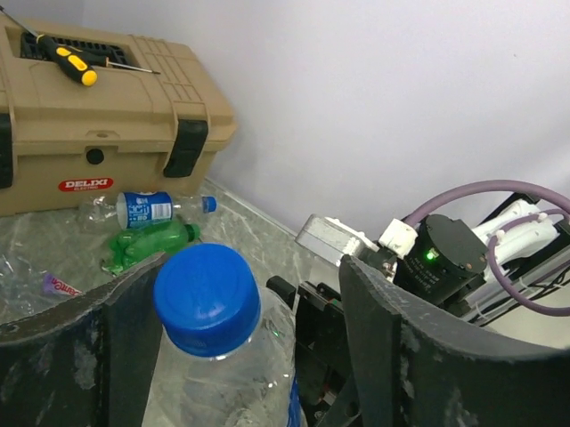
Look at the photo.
Q: How wide is the blue cap at pixel (205, 286), so I know how far to open the claw?
A: 2.8 cm
Q: distance camera the blue cap at pixel (205, 286)
A: 10.9 cm
B: 20.2 cm
A: A
